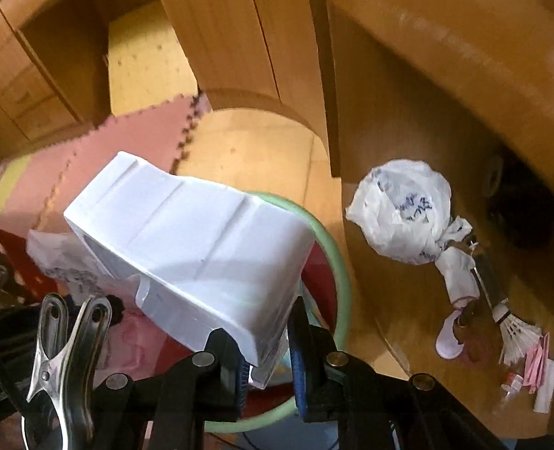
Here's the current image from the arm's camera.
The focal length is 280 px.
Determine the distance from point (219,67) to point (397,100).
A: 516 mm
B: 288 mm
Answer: A: 516 mm
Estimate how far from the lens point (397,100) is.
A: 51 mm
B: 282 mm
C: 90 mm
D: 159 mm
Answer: B: 282 mm
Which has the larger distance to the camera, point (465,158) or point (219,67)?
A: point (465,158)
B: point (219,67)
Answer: B: point (219,67)
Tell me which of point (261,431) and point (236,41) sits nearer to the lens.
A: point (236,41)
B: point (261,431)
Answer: B: point (261,431)
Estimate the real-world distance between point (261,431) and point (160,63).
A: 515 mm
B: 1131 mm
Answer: B: 1131 mm
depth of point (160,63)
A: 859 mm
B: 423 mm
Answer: A: 859 mm
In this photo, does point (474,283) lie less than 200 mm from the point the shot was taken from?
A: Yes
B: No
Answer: B: No
